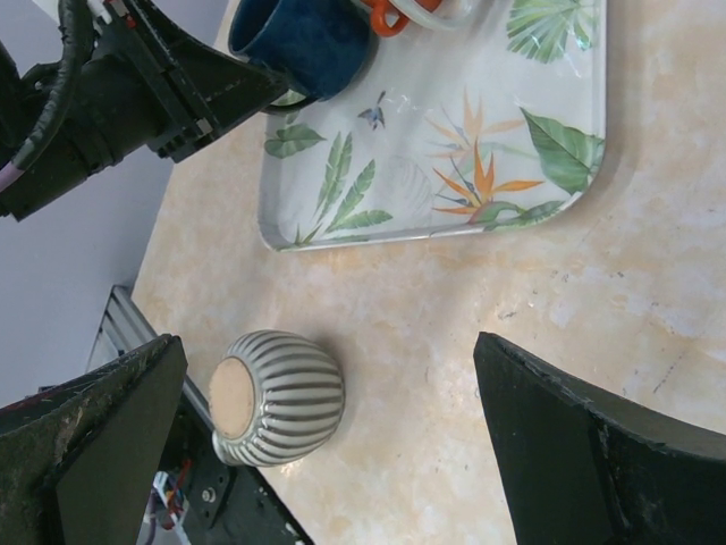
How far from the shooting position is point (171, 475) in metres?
0.503

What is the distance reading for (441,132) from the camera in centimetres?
35.0

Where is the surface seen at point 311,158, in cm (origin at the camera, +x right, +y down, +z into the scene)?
(-4.7, -10.3, 44.3)

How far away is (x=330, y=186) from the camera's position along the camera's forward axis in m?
0.420

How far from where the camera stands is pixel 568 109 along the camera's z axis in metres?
0.292

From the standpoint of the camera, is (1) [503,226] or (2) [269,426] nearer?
(1) [503,226]

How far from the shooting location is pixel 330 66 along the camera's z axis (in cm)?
38.3

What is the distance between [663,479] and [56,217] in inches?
28.63

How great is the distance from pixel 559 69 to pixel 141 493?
1.004 ft

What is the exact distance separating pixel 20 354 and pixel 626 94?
2.526 feet

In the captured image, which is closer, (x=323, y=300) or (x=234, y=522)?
(x=323, y=300)

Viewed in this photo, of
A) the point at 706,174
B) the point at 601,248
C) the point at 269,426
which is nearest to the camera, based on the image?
the point at 706,174

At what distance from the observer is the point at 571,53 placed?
29.5cm

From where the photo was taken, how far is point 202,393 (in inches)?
20.36

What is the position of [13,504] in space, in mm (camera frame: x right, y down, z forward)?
(-51, 34, 69)

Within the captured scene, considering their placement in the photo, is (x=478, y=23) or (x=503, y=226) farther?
(x=478, y=23)

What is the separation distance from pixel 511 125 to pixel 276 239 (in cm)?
23.3

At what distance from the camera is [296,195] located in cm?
44.9

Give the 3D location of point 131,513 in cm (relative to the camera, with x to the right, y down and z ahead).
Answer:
(-5.3, 5.5, 10.8)

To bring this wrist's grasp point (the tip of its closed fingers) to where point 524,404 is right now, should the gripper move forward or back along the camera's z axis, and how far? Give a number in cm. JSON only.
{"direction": "back", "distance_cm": 3.6}

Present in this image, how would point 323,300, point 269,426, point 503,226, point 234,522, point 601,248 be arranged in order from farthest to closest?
point 234,522 > point 323,300 > point 269,426 > point 503,226 > point 601,248

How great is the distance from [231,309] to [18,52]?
386 mm

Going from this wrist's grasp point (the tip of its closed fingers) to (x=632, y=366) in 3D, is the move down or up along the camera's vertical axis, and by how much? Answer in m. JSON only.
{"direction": "down", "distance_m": 0.026}

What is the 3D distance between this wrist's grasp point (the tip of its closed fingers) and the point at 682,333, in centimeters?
18.9

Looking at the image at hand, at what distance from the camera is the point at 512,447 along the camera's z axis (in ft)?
0.393

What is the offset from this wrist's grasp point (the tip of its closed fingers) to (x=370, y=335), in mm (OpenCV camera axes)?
(16, 26, 224)

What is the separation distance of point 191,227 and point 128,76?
0.315 m
